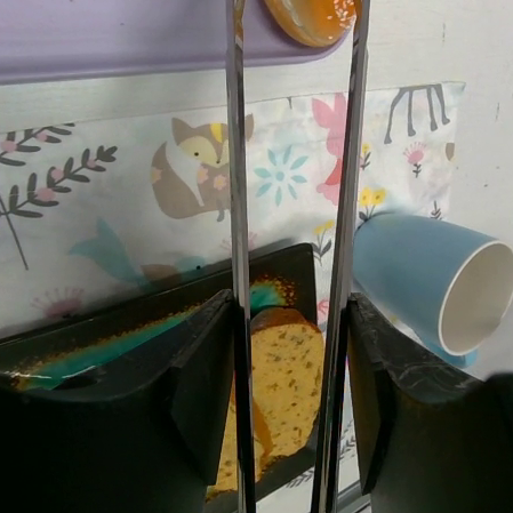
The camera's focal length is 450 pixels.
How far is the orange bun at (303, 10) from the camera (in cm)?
24.1
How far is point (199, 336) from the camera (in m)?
0.10
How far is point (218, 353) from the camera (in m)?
0.13
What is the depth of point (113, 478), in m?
0.06
